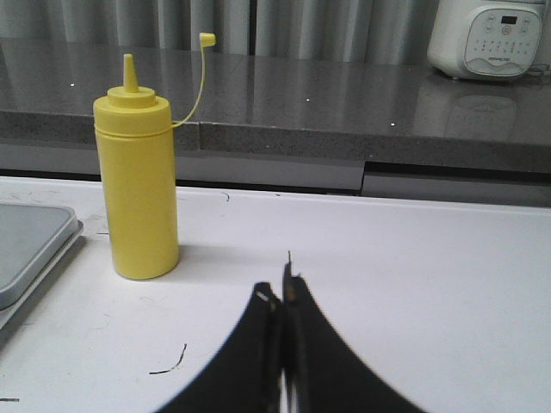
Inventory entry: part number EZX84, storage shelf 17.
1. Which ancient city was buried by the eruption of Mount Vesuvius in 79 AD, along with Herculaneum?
Pompeii
2. Please report the distance between the lens and the point at 460,256. Answer in inches. Roughly is fine.
The camera is 19 inches from the point at 460,256.
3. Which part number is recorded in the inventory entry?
EZX84
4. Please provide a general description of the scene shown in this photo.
A yellow squeeze bottle with its cap attached by a strap stands on a white work surface, with part of a grey, flat object at the left edge. Behind it is a dark, glossy counter with a white appliance at the upper right. Dark, pointed gripper fingers extend into view from the bottom.
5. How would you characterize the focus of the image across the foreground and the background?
The gripper in the foreground is blurred, while the objects farther away appear reasonably clear.
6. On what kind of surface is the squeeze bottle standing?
A white, marked tabletop
